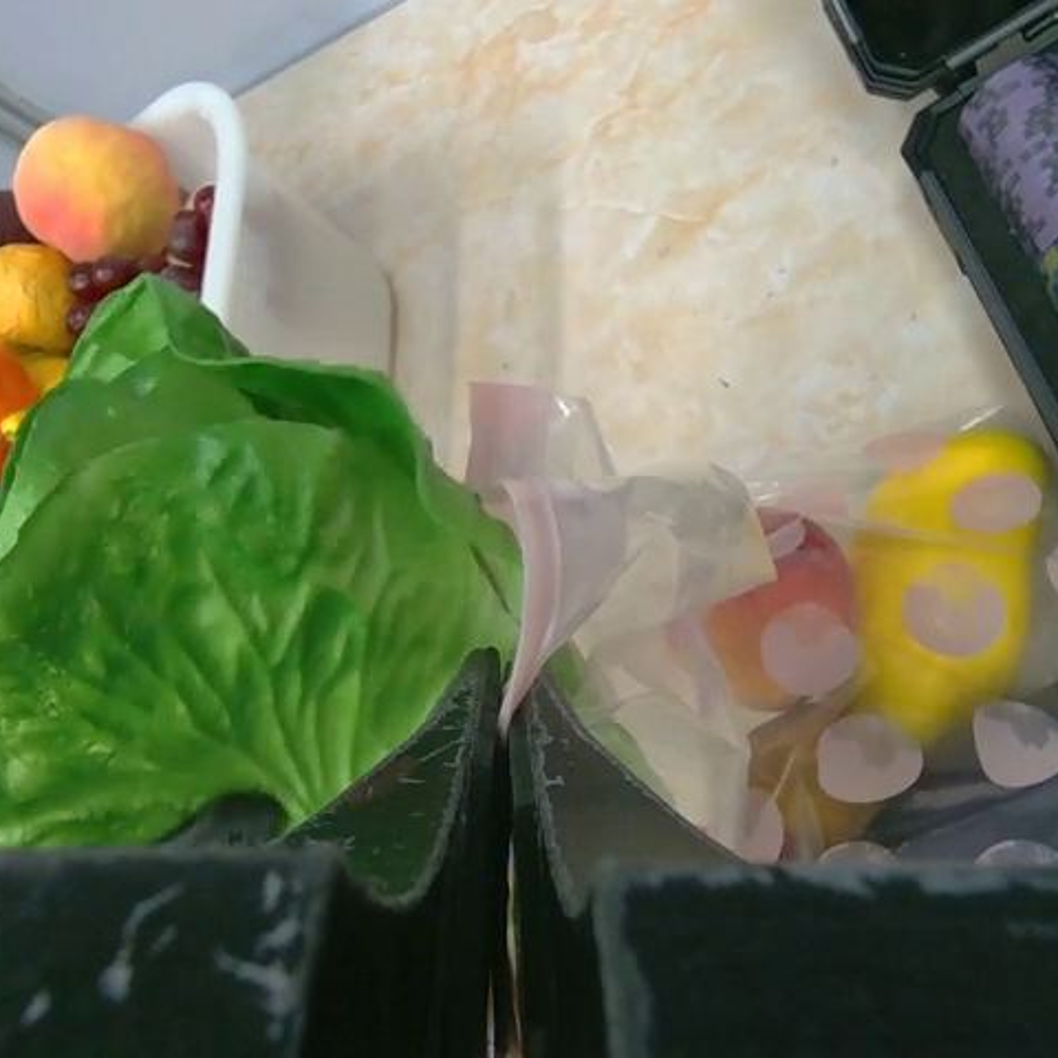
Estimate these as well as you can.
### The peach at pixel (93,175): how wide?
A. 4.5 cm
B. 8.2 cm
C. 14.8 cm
B

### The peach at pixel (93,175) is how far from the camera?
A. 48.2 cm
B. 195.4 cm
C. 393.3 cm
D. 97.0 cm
A

